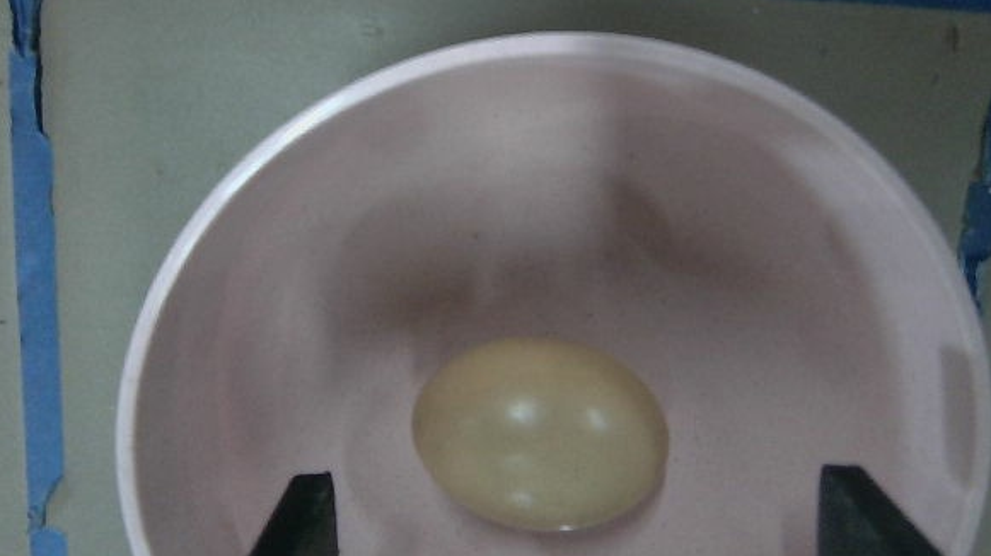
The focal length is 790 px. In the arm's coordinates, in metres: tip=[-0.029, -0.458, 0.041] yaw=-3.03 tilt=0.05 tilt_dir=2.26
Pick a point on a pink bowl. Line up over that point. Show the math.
Pink bowl: at (635, 196)
Going straight down, the gripper lands at: (568, 476)
Gap right in the picture ~ 0.019 m
Gap up in the picture ~ 0.054 m
Picture right, in the arm's axes = (cos(yaw), sin(yaw)) = (cos(-3.03), sin(-3.03)) = (-0.994, -0.111)
Picture up, in the arm's axes = (-sin(yaw), cos(yaw)) = (0.111, -0.994)
Move = gap right * picture right + gap up * picture up = 0.019 * (-0.994, -0.111) + 0.054 * (0.111, -0.994) = (-0.013, -0.056) m
Target = tip + move = (-0.029, -0.458) + (-0.013, -0.056) = (-0.042, -0.514) m
Distance to move = sqrt((-0.013)**2 + (-0.056)**2) = 0.057 m
Lined up before the move (within 0.02 m)? 0.057 >= 0.02, so no
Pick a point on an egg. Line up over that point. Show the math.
Egg: at (536, 430)
Going straight down, the gripper lands at: (568, 476)
Gap right in the picture ~ -0.006 m
Gap up in the picture ~ 0.011 m
Picture right, in the arm's axes = (cos(yaw), sin(yaw)) = (cos(-3.03), sin(-3.03)) = (-0.994, -0.111)
Picture up, in the arm's axes = (-sin(yaw), cos(yaw)) = (0.111, -0.994)
Move = gap right * picture right + gap up * picture up = -0.006 * (-0.994, -0.111) + 0.011 * (0.111, -0.994) = (0.007, -0.010) m
Target = tip + move = (-0.029, -0.458) + (0.007, -0.010) = (-0.022, -0.468) m
Distance to move = sqrt(0.007**2 + (-0.010)**2) = 0.012 m
Lined up before the move (within 0.02 m)? 0.012 < 0.02, so yes
